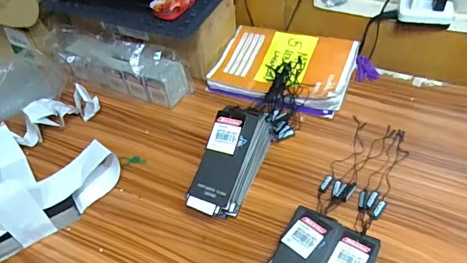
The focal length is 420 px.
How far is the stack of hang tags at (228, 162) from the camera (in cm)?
50.2
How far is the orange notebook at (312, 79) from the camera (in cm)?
65.4
